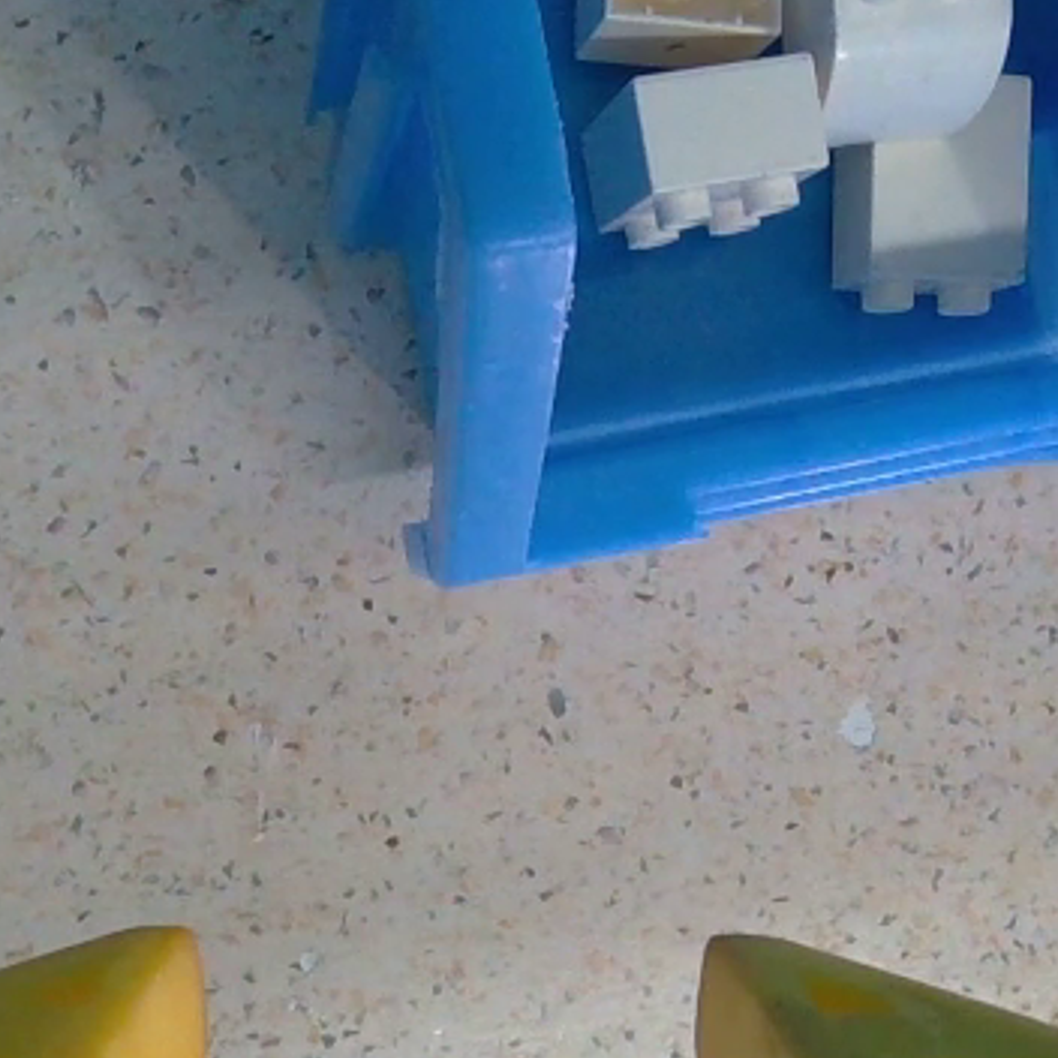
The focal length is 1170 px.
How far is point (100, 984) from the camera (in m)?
0.079
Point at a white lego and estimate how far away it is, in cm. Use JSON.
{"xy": [704, 145], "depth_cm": 19.0}
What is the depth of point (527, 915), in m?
0.228
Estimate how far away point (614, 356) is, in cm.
22.3
